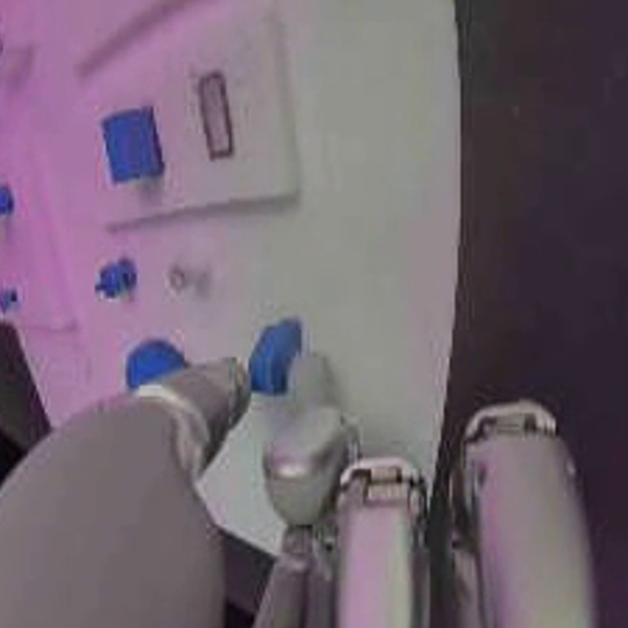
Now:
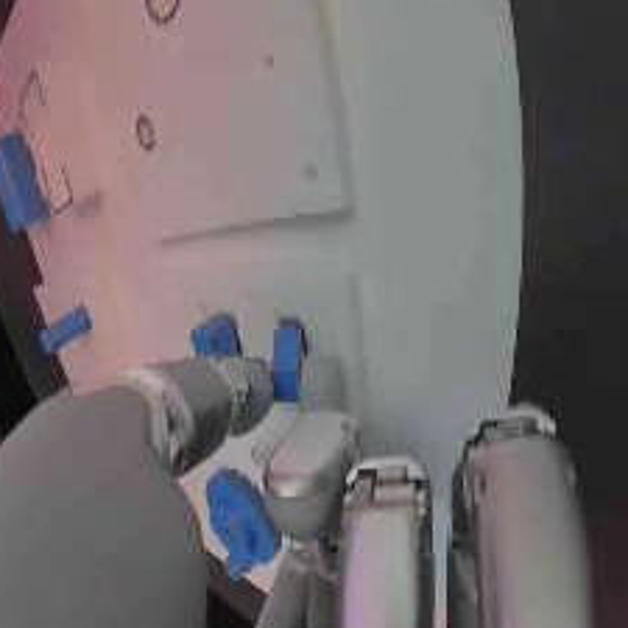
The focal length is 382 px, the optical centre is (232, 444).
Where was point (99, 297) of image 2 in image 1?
[22, 168]
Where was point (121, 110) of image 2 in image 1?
out of view
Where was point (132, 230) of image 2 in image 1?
[58, 71]
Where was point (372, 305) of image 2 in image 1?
[300, 43]
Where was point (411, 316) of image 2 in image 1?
[344, 42]
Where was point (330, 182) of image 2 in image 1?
out of view
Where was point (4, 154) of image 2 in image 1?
out of view
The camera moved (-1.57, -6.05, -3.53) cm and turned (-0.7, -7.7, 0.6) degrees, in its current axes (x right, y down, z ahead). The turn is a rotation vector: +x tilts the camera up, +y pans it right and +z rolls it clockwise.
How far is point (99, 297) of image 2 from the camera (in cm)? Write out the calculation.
Match in image 1: (22, 168)
Lens distortion: too large to triangulate
Depth ≈ 25.1 cm
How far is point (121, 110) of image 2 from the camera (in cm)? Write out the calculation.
Match in image 1: out of view, so can't triangulate
Depth ≈ 14.4 cm
